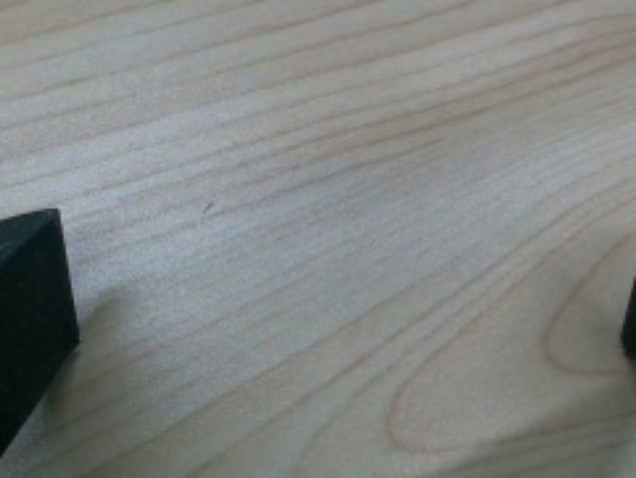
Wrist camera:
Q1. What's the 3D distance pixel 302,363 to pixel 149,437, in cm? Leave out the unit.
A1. 2.7

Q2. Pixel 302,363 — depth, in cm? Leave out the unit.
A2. 9.4

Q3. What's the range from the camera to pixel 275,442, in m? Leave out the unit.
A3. 0.089

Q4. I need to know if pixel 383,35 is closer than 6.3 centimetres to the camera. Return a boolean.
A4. false

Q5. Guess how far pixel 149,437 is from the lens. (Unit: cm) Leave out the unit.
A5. 8.9

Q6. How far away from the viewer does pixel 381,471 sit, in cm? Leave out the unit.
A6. 8.8

